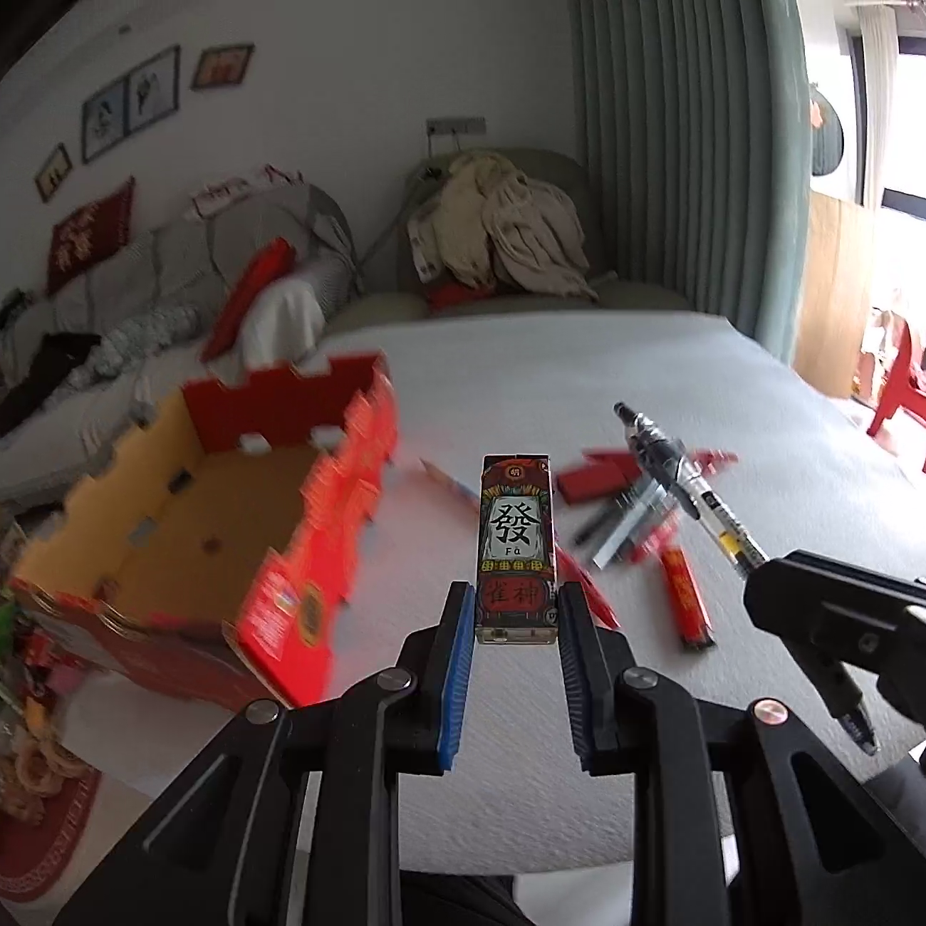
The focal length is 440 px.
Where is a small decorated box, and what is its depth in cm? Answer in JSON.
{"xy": [515, 548], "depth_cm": 13.1}
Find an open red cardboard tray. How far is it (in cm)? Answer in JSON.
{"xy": [239, 527], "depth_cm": 31.0}
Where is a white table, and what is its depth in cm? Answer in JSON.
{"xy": [667, 398], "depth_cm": 46.2}
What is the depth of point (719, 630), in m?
0.229
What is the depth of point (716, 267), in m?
0.930
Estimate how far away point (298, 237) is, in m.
1.303
